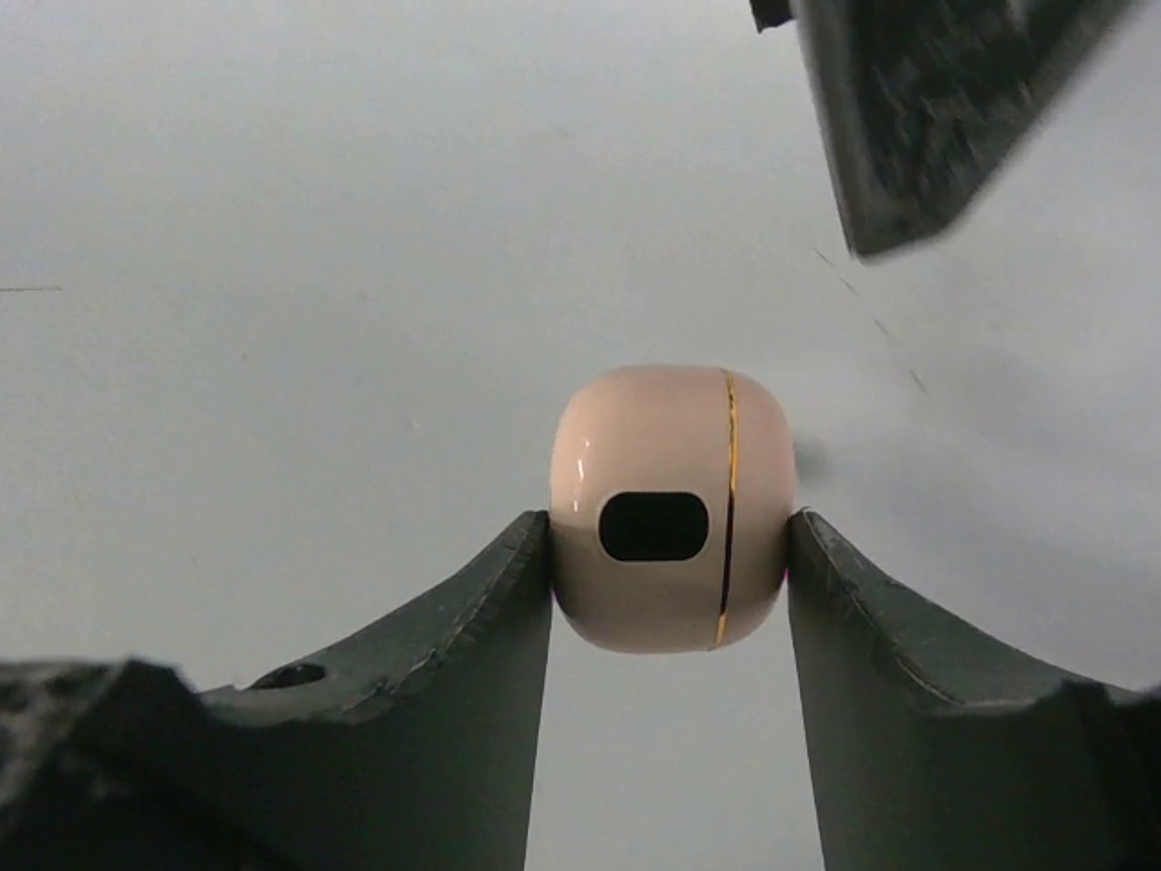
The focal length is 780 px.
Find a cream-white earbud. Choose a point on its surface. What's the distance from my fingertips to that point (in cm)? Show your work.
Where the fingertips would meet: at (673, 529), depth: about 14.9 cm
Cream-white earbud: at (672, 449), depth: about 13.1 cm
Forward = object depth - fingertip depth = 13.1 - 14.9 = -1.8 cm
Right of the fingertips: about 0.0 cm
Down from the fingertips: about -1.5 cm
Total distance = sqrt(forward^2 + right^2 + down^2) = sqrt((-1.8)^2 + 0.0^2 + (-1.5)^2) = 2.3 cm
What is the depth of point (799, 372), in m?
0.223
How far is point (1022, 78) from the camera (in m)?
0.081
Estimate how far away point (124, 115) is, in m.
0.201
